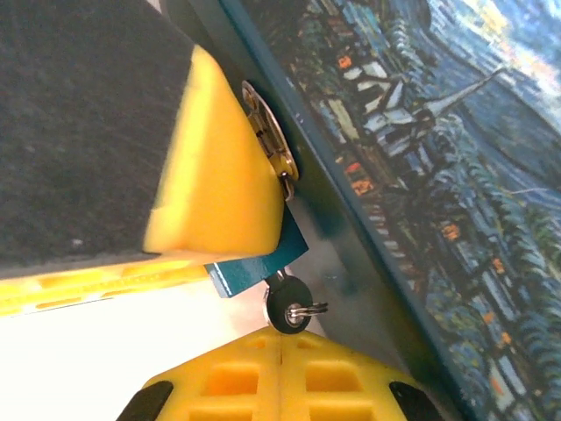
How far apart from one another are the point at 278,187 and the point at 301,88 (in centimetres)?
2.1

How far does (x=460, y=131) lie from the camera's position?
0.227 ft

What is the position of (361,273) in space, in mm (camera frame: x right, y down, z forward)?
(16, 12, 69)

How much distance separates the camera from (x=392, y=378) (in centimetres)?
6.4

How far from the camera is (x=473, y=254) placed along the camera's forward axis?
63 millimetres

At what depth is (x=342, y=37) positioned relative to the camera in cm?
7.0

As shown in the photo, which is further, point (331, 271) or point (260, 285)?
point (260, 285)

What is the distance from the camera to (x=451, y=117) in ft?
0.228

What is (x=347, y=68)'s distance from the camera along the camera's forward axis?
0.069 metres

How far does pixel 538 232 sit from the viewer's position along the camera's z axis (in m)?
0.066

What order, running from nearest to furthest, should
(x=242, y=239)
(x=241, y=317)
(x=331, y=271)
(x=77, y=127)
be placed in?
(x=77, y=127), (x=242, y=239), (x=331, y=271), (x=241, y=317)

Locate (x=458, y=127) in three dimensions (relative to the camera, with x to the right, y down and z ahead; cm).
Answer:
(3.6, -1.8, 6.9)

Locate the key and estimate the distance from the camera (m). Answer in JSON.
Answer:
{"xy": [288, 310], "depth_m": 0.082}

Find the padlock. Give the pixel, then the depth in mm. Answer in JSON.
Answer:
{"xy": [261, 266], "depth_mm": 77}

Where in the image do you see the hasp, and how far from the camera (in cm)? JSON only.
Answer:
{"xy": [267, 141], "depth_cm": 7.2}

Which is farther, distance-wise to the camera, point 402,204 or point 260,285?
point 260,285

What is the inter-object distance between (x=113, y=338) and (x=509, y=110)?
13.5cm

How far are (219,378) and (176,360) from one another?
0.059 meters

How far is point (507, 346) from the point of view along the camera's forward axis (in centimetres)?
6.0

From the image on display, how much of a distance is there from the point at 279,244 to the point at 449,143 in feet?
0.137
